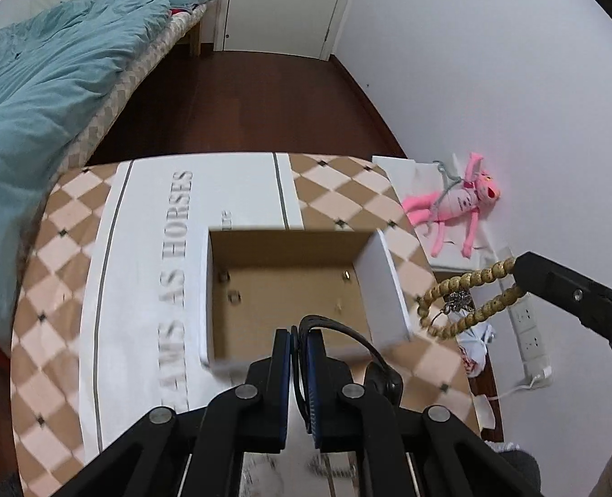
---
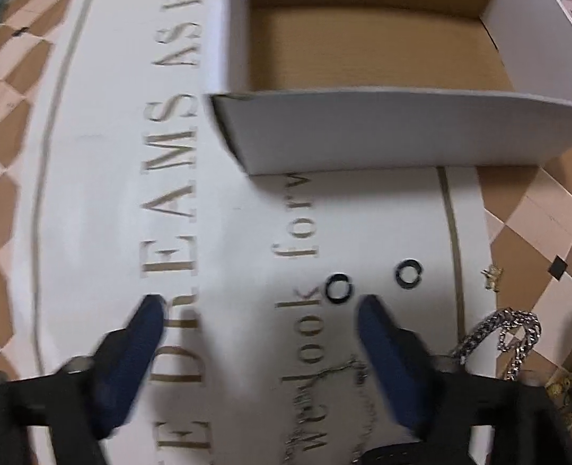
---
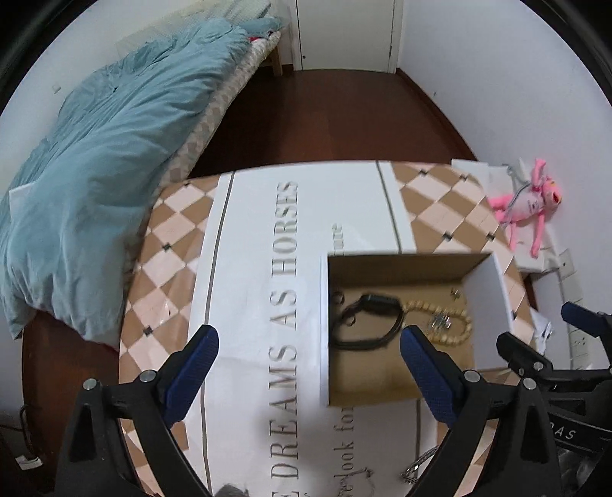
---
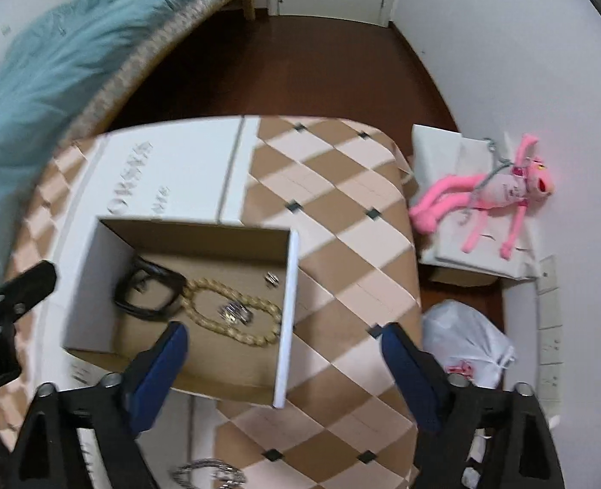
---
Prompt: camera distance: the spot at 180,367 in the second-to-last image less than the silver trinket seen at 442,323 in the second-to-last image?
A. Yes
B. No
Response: A

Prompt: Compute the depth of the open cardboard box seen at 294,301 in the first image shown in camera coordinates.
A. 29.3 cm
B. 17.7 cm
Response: A

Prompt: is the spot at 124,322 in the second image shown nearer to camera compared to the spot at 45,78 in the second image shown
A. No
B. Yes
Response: B

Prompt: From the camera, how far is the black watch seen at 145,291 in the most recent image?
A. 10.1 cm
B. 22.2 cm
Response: B

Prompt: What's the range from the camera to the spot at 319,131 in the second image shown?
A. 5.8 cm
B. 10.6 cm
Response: B

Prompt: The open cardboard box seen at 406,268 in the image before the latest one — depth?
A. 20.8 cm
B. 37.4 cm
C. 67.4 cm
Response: A

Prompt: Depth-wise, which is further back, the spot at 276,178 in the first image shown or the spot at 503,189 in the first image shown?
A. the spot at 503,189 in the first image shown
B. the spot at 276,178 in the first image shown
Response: A

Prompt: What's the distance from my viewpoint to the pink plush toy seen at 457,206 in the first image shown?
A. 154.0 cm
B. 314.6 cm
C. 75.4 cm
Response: C

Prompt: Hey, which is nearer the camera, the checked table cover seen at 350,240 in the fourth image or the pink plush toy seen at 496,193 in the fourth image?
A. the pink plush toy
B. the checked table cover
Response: B

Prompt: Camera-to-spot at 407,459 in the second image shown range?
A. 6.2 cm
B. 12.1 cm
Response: B

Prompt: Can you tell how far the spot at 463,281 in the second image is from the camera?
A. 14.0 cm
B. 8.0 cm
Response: A

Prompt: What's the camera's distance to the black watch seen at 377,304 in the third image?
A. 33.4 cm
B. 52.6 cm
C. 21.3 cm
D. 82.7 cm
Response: C

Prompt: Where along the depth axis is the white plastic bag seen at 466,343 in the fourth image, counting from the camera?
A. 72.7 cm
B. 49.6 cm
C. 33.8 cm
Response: B

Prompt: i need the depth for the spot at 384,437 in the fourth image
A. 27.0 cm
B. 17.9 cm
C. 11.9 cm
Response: B

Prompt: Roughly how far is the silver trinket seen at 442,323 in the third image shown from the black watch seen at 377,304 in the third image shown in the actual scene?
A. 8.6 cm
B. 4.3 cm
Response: A

